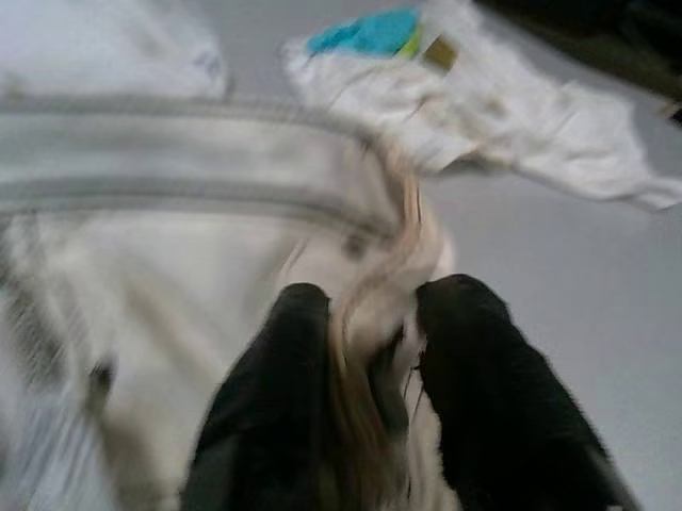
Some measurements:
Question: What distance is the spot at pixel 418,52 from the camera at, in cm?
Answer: Close to 33.7 cm.

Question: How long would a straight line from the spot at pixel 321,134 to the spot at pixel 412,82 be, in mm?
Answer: Best guess: 199 mm.

